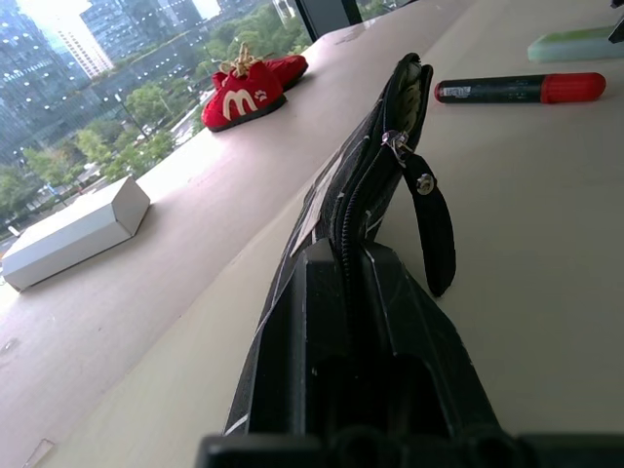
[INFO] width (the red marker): 0.6 inches
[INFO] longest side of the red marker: 4.3 inches
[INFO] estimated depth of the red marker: 9.3 inches
